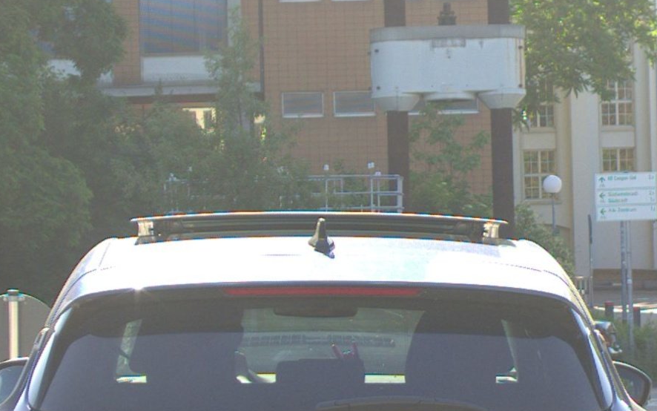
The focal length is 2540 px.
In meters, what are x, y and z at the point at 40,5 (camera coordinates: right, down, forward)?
(-6.14, -4.23, 54.62)

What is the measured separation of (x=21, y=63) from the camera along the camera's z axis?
53945mm

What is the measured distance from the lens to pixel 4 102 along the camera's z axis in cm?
5319

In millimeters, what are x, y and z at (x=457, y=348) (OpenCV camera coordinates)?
(270, 296, 5287)

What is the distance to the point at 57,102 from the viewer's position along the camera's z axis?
53689 mm

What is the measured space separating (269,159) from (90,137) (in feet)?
67.6

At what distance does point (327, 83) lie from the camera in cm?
8004

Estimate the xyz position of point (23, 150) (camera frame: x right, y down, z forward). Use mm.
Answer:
(-6345, -1145, 53207)

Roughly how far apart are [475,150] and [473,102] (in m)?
2.12

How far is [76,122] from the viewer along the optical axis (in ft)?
208

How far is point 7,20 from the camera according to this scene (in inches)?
2125

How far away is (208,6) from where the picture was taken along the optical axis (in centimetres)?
8027

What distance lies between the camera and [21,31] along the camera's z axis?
5424 centimetres

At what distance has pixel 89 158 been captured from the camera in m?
55.6
